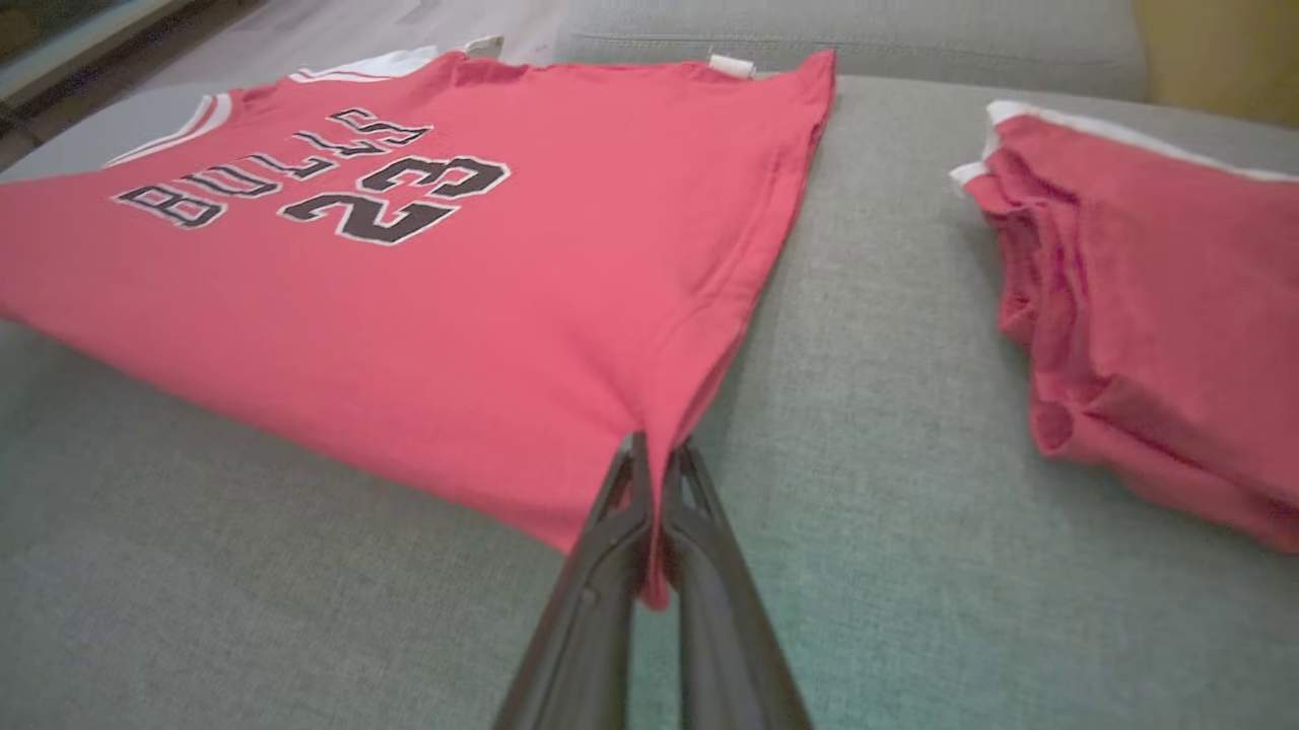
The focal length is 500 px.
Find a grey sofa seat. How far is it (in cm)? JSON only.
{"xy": [1021, 44], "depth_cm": 38.9}
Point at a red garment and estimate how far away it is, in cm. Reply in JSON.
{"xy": [1148, 234], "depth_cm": 14.5}
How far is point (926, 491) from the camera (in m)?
0.15
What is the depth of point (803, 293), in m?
0.20
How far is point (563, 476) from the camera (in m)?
0.14
